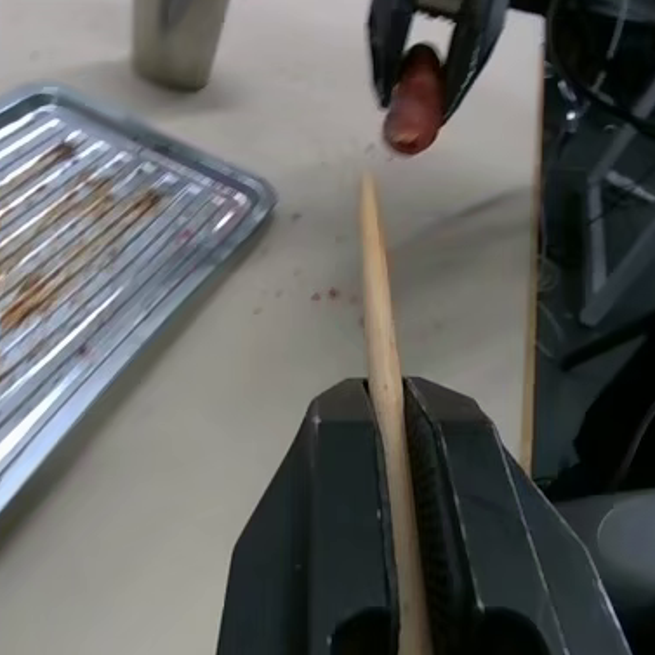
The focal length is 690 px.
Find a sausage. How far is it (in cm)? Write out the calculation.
Pixel: (414, 120)
Edge pixels: (393, 92), (441, 106)
Apparent span = √((441 - 393)² + (106 - 92)²) = 50 px
Real span ≈ 1.7 cm
Distance from the camera = focal length × real span / apparent span = 690 × 1.7 / 50 = 23.5 cm
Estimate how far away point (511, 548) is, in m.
0.063
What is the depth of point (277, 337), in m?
0.277
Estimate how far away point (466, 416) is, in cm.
7.8
